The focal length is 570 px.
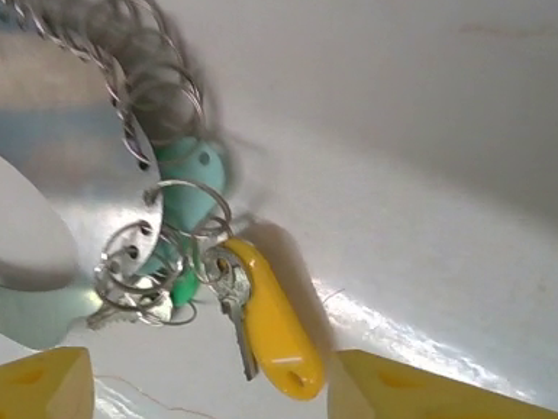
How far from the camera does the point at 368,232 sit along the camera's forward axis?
148 millimetres

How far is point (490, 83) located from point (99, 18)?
11.0cm

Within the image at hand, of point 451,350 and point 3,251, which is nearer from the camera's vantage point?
point 451,350

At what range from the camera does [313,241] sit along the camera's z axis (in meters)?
0.155

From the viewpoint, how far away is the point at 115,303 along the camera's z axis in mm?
173

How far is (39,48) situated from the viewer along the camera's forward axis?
0.558 ft

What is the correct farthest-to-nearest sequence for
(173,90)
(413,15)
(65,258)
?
(65,258) → (173,90) → (413,15)

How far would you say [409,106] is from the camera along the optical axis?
13.8 cm

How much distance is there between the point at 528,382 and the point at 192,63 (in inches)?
4.54

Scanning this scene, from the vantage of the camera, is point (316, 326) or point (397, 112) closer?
point (397, 112)

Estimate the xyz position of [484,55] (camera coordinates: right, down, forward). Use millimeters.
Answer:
(45, -34, 129)

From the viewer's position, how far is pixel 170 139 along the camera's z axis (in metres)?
0.158

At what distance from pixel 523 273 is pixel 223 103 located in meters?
0.084

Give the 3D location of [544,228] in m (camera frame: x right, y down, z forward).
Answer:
(0.057, 0.004, 0.133)

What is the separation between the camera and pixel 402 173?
0.142m

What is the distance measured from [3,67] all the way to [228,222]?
98mm

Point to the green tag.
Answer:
(194, 186)

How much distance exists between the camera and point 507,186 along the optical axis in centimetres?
13.4
